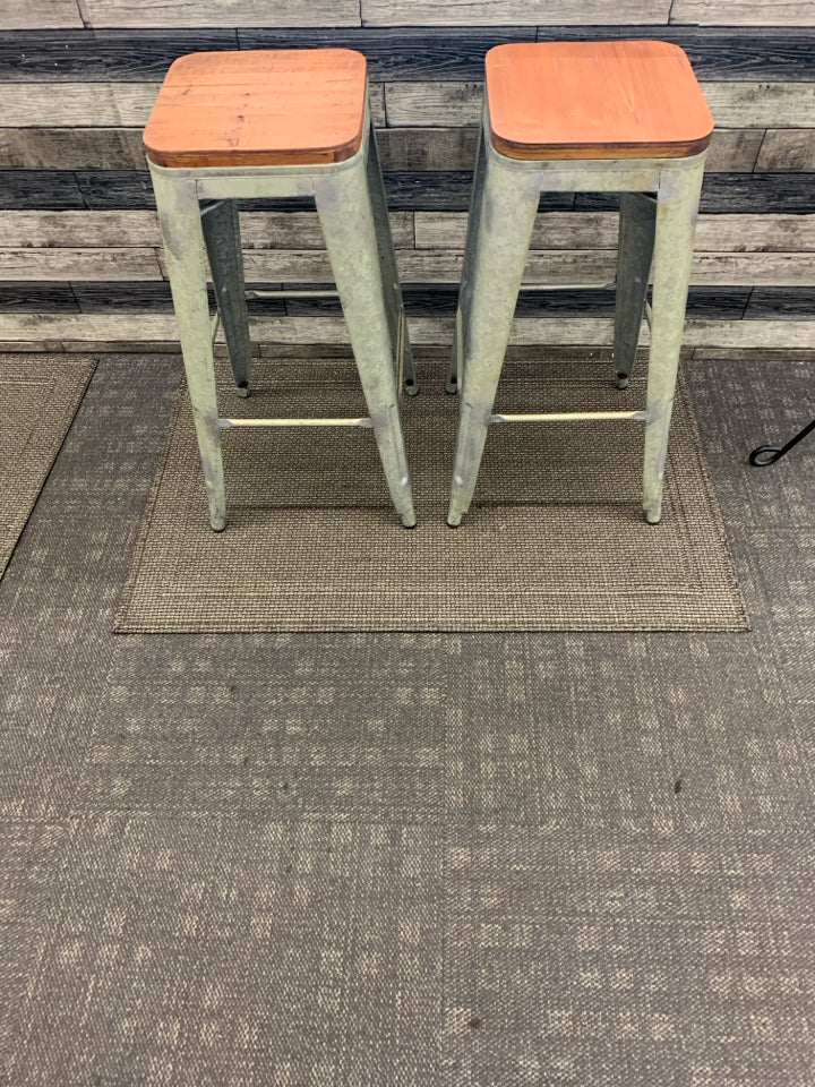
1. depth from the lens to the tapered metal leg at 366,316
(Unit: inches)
Looks like 73 inches.
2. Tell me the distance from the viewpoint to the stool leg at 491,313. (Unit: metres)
Maybe 1.84 metres.
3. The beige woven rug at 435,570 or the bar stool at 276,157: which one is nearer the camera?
Should be the bar stool.
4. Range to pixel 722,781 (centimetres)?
Looks like 191 centimetres.
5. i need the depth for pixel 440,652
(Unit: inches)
About 82 inches.
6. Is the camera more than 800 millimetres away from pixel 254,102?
Yes
